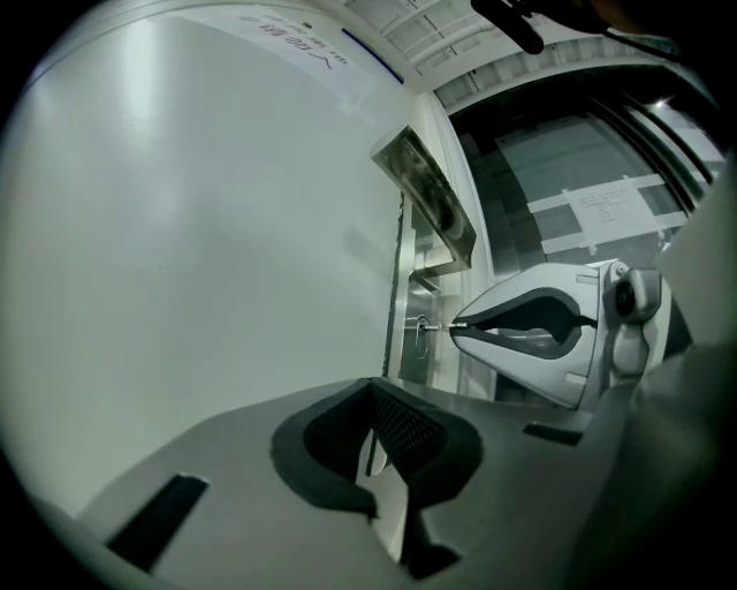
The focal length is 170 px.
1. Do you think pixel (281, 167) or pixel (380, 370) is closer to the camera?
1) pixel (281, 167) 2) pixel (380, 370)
1
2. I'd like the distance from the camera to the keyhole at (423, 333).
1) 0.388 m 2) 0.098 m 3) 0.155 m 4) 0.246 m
3
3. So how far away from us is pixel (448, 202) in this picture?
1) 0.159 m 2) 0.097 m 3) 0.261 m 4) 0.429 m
2
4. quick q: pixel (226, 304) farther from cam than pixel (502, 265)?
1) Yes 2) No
2
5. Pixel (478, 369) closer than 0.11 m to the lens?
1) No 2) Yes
1
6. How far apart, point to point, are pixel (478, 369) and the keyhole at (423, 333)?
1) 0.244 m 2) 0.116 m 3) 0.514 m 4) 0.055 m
2
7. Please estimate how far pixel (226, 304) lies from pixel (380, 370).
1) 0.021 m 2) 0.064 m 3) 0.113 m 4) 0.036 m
3
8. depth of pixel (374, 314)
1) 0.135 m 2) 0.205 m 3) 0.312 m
1
